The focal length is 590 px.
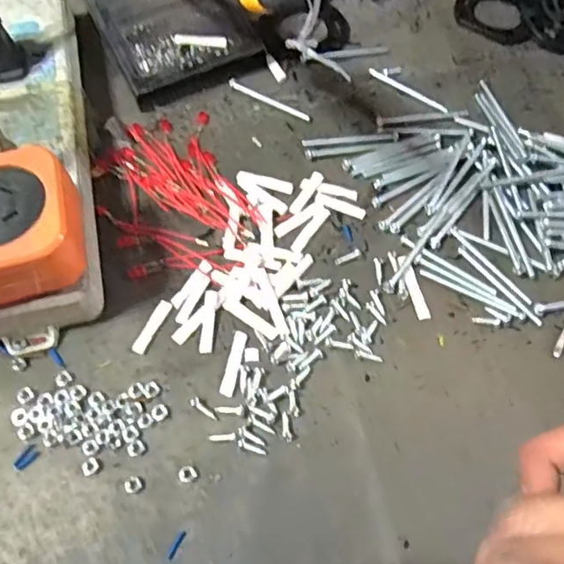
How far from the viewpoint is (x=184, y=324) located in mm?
300

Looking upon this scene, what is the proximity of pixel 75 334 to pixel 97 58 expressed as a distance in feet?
0.617

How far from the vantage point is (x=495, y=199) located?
32.9 centimetres

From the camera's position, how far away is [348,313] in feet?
0.984

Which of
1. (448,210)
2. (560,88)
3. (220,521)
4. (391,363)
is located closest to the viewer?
(220,521)

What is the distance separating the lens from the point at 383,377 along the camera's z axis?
0.936ft

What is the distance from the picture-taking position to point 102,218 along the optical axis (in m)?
0.328

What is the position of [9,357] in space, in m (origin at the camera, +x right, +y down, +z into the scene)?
(-0.133, 0.037, 0.294)

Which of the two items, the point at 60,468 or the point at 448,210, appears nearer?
the point at 60,468

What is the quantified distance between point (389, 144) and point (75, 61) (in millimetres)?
198

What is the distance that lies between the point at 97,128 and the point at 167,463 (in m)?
0.200

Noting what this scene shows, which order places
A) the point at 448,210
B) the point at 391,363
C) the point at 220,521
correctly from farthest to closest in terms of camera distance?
1. the point at 448,210
2. the point at 391,363
3. the point at 220,521

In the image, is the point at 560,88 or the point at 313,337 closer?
the point at 313,337

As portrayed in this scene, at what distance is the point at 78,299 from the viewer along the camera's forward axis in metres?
0.277

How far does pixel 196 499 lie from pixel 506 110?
285 millimetres

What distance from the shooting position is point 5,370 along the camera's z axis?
0.954ft

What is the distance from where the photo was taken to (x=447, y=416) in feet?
0.905

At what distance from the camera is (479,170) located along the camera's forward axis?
339 mm

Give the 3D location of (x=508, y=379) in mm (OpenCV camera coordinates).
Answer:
(110, 47, 284)

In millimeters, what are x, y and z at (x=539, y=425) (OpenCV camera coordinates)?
(120, 67, 272)

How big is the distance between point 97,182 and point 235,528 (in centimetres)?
20.3

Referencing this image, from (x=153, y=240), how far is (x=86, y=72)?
0.446ft

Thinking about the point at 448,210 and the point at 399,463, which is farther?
the point at 448,210
